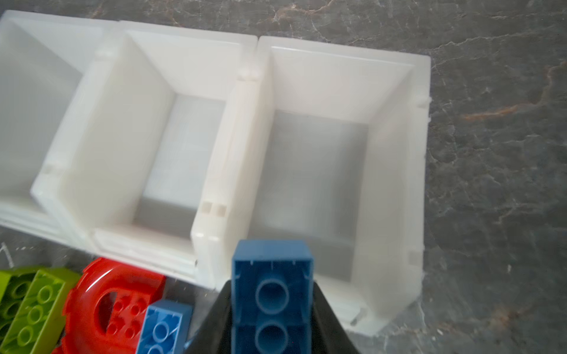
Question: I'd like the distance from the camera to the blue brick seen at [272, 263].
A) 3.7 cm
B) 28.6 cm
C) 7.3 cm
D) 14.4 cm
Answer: C)

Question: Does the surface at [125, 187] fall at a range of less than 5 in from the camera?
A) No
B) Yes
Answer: A)

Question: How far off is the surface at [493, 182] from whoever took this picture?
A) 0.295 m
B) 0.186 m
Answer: B)

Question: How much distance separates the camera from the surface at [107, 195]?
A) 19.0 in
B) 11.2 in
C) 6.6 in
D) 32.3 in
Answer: C)

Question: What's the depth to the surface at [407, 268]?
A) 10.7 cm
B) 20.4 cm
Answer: A)

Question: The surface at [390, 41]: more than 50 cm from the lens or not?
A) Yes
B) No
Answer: B)

